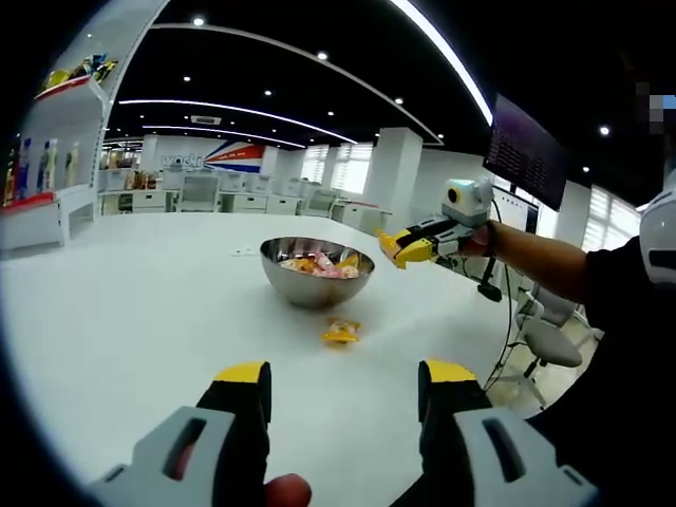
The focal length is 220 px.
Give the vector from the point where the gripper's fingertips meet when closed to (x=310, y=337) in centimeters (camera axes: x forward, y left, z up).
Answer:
(17.8, 4.7, -6.3)

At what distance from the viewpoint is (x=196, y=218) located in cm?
80.7

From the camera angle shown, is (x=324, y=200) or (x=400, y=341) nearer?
(x=400, y=341)

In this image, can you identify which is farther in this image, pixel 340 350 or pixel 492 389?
pixel 492 389

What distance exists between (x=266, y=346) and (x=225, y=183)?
2309 millimetres

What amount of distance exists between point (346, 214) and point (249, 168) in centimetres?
453.4

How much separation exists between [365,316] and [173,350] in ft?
1.032

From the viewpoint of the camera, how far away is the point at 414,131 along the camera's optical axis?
163.35 inches

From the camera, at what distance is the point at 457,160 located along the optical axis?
4.347 m

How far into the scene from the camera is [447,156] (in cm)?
452.3

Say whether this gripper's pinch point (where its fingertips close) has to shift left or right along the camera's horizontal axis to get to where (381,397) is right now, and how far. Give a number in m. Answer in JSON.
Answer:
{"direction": "right", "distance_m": 0.045}

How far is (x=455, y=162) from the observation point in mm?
4392

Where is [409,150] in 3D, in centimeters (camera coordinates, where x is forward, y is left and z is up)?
(410.1, -132.8, 221.6)

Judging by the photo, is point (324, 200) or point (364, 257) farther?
point (324, 200)

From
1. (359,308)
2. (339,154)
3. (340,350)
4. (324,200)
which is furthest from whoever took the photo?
(339,154)

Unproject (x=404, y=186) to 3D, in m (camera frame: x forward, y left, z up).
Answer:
(4.316, -1.213, 1.466)

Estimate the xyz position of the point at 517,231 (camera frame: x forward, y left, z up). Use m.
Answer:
(0.322, -0.320, 0.048)

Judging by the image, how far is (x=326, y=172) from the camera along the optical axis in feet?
19.488

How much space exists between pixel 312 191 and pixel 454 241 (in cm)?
265.1

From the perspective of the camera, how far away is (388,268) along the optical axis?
0.684m

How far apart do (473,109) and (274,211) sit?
3.438 meters

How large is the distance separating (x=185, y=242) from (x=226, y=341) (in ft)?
1.442

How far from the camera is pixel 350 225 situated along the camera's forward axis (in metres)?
3.324

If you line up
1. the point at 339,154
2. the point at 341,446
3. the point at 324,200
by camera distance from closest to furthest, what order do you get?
the point at 341,446 < the point at 324,200 < the point at 339,154

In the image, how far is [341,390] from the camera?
0.722ft

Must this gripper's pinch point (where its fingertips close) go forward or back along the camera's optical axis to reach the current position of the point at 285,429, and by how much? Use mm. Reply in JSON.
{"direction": "forward", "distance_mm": 31}

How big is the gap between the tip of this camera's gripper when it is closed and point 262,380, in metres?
0.053
